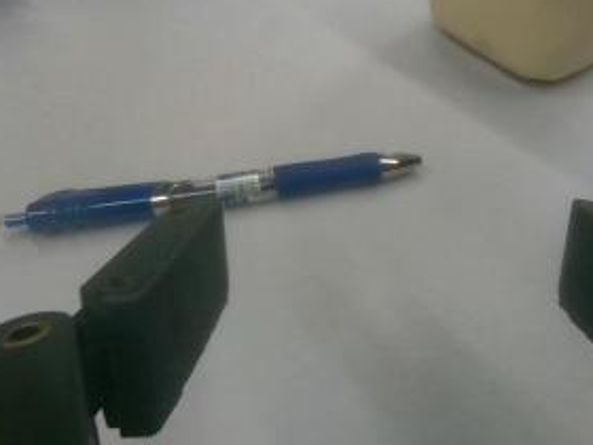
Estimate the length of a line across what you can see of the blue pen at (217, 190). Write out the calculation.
Physical span ~ 14.9 cm
Opposite edges: (0, 219), (420, 163)
Span in the image = sqrt((420 - 0)**2 + (219 - 163)**2) = 424 px
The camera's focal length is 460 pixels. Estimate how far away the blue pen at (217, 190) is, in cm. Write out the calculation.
Distance from the camera = focal length * physical span / span in the image = 460 * 14.9 / 424 = 16.2 cm
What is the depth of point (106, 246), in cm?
15.9
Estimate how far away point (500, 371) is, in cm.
13.0
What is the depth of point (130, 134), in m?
0.193
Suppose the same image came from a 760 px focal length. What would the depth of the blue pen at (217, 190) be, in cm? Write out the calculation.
Distance from the camera = focal length * physical span / span in the image = 760 * 14.9 / 424 = 26.7 cm
